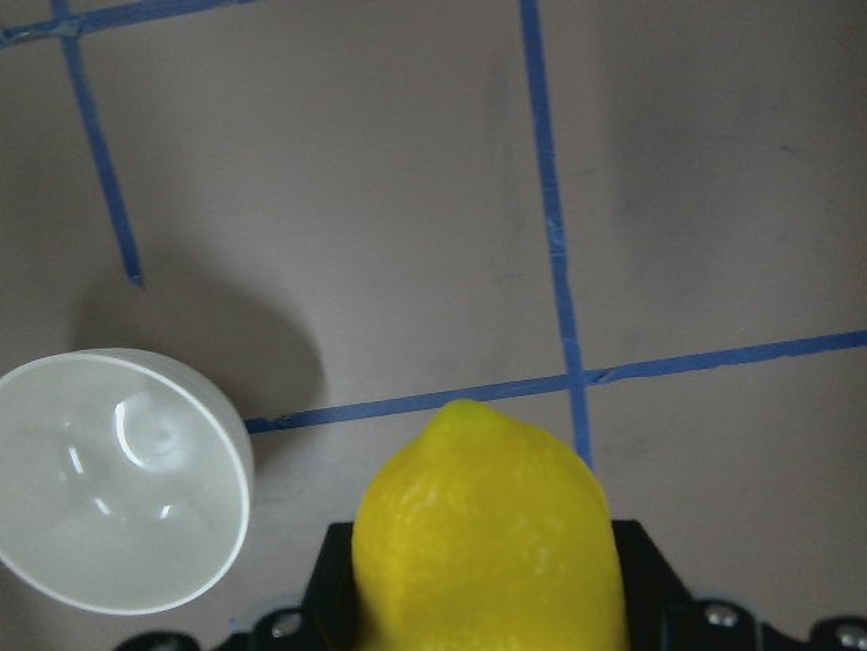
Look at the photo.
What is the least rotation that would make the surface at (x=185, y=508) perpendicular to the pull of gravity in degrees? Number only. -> 61
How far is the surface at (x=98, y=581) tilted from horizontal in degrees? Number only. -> 71
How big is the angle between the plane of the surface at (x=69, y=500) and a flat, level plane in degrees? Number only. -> 67
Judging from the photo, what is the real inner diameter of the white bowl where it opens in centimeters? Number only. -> 14.1
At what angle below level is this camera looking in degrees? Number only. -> 74
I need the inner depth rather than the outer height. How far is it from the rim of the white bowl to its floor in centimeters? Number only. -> 6.8
